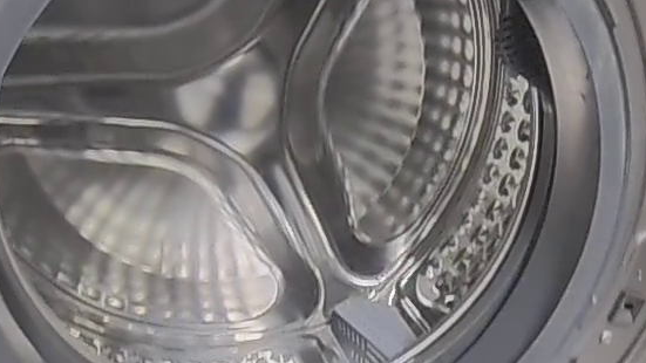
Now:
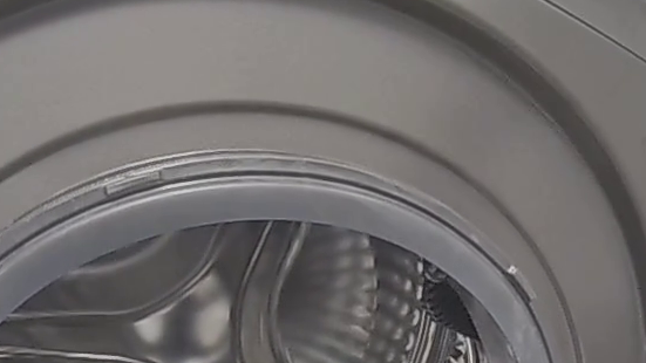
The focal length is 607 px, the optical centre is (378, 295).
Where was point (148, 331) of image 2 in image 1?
[193, 109]
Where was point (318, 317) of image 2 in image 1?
[362, 112]
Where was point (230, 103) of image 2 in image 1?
out of view
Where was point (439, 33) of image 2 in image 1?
out of view
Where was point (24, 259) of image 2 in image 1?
out of view
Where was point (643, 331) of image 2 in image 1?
out of view
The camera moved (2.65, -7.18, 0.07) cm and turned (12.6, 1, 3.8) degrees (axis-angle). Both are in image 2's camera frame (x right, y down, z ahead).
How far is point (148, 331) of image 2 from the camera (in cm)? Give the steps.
In image 1: (193, 109)
Lens distortion: too large to triangulate
Estimated depth ≈ 50.2 cm
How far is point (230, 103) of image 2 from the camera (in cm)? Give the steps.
In image 1: out of view, so can't triangulate
Estimated depth ≈ 20.6 cm
